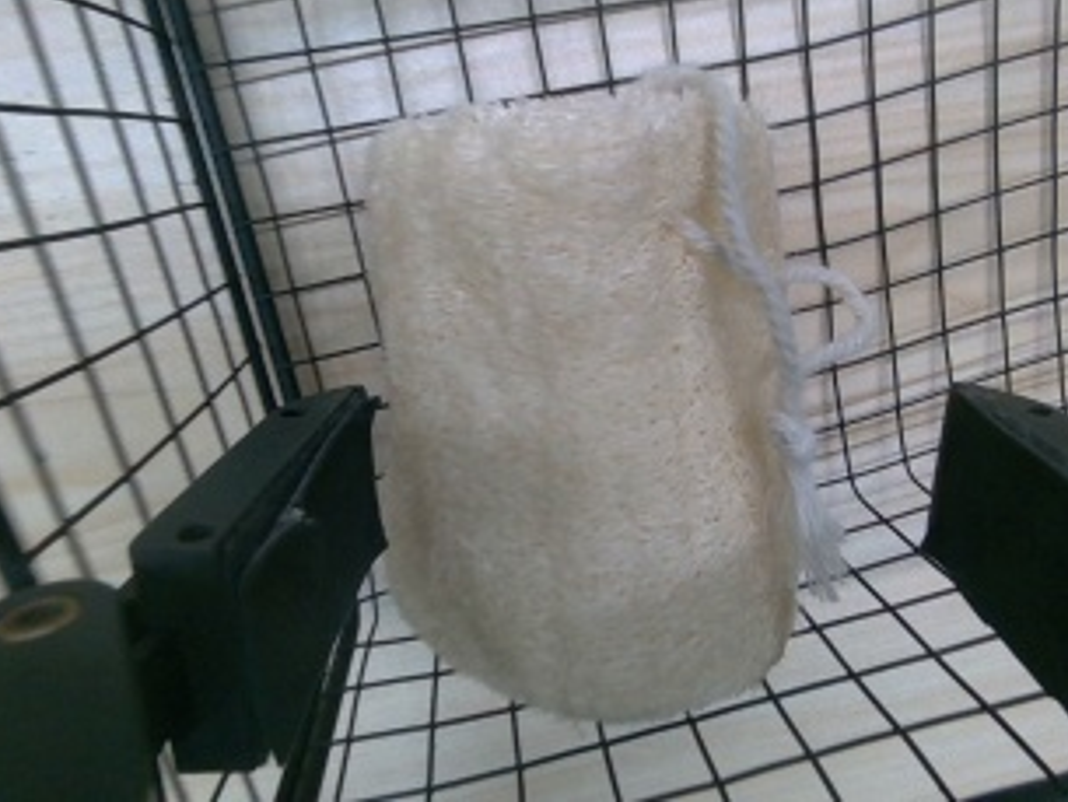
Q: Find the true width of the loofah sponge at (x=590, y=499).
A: Roughly 0.047 m
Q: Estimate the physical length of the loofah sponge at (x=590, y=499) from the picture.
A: Roughly 0.075 m
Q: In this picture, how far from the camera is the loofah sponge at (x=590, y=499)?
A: Roughly 0.091 m
